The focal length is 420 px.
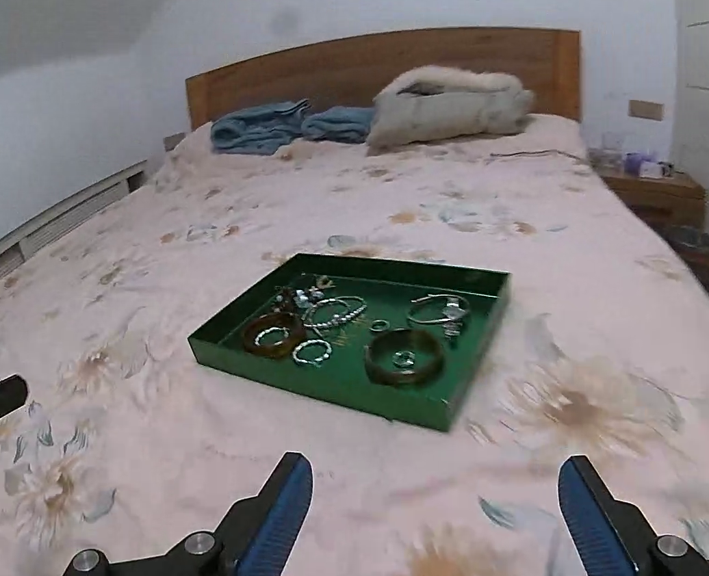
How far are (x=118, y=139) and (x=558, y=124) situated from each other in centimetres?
220.6

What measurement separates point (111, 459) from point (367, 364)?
0.887 ft

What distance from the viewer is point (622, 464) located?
0.233m

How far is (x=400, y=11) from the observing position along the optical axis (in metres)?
1.557

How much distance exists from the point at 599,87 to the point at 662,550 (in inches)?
76.86

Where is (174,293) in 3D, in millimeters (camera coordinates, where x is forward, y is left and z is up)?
(632, 288, 0)

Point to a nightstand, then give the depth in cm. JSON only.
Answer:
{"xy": [655, 189], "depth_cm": 124.4}

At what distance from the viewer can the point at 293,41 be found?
1738 mm

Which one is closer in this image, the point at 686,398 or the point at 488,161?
the point at 686,398

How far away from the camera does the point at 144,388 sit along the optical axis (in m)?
0.422

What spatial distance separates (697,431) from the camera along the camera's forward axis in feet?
0.769

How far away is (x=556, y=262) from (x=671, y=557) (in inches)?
21.05

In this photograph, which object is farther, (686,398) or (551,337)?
(551,337)

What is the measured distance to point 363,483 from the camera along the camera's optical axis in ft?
0.916

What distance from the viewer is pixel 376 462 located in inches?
11.58

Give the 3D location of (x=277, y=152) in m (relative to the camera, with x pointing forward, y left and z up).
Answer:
(1.570, 0.311, 0.527)

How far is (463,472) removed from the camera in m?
0.267

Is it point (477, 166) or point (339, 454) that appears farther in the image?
point (477, 166)
